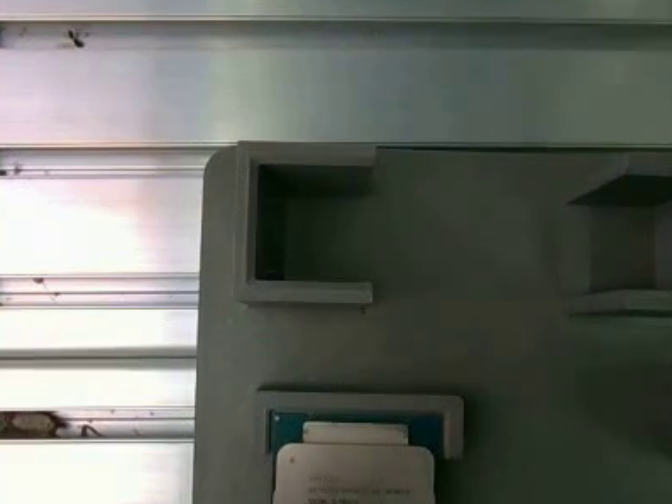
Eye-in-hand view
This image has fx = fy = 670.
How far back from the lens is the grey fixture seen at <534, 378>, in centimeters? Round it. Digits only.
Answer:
20
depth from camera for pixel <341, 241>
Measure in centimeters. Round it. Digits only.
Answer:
20
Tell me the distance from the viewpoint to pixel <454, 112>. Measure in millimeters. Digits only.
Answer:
208
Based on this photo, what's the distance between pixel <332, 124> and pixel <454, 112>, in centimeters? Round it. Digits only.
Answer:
4
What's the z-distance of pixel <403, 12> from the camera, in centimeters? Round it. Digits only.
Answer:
21
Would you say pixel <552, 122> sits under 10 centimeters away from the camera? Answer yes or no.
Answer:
No
